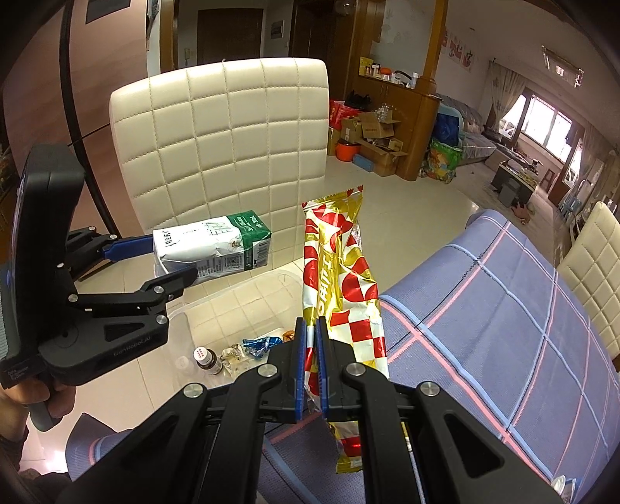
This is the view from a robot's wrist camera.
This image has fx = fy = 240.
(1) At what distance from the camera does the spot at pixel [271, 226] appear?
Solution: 52.4 centimeters
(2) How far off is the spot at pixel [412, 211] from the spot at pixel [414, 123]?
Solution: 83.0 centimeters
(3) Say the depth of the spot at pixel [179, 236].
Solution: 17.3 centimeters
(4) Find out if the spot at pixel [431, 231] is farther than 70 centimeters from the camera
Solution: yes
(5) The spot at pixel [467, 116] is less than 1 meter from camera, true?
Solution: no
